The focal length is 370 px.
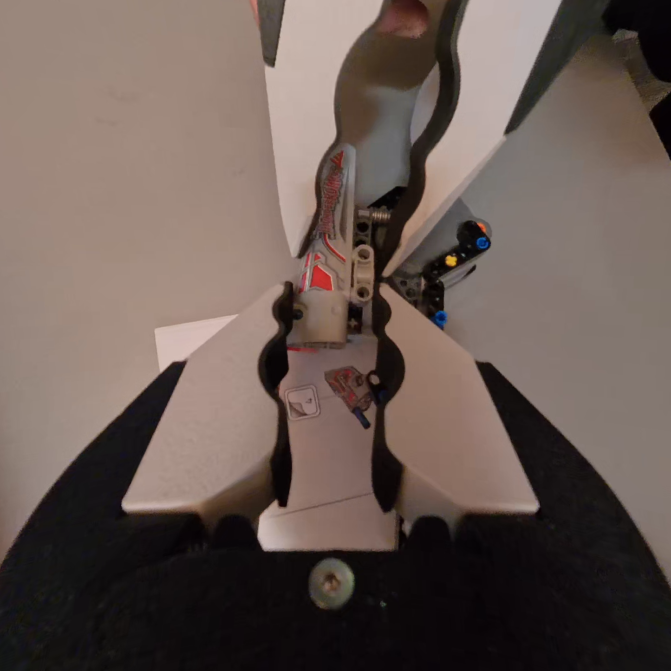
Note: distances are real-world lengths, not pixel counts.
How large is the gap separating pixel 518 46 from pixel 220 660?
0.482 feet

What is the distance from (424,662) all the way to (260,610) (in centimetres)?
2.0

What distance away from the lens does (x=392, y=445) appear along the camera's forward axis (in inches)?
2.93

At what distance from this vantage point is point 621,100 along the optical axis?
22.2cm

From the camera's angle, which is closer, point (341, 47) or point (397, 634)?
point (397, 634)

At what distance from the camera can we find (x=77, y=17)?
0.195 meters

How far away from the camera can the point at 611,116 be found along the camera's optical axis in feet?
0.723

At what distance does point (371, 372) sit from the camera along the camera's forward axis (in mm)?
190

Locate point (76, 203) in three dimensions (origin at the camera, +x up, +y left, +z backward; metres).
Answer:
(0.066, 0.130, -0.186)

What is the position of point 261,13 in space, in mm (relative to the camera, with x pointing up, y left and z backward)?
(84, 19, -96)

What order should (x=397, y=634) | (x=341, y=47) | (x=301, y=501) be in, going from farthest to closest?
(x=301, y=501)
(x=341, y=47)
(x=397, y=634)

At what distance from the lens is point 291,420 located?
186mm

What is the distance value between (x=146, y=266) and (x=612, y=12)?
29.8 cm

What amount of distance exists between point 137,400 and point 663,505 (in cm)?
25.9

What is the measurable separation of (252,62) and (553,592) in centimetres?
25.0

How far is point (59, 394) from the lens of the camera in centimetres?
17.8

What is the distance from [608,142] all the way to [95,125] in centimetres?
28.6

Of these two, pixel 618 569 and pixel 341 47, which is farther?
pixel 341 47

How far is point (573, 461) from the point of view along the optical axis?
71mm

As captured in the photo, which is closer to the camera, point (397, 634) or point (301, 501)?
point (397, 634)

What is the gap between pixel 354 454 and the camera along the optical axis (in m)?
0.187

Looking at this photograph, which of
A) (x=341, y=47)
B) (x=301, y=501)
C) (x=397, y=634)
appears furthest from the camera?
(x=301, y=501)

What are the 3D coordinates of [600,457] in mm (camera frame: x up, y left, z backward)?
(-65, -141, -201)
